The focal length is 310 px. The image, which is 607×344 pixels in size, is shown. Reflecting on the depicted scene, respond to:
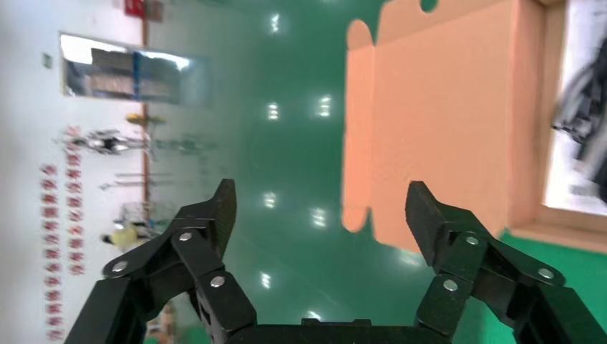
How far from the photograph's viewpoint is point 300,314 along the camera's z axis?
0.632 m

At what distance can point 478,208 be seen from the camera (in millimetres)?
331
